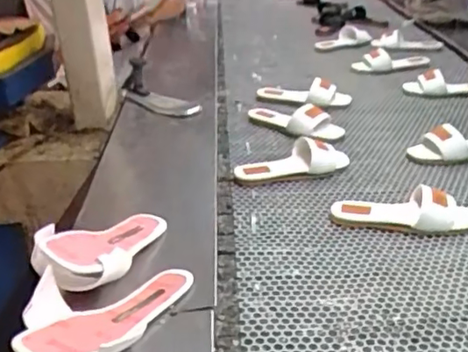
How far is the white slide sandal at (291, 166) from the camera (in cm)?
122.2
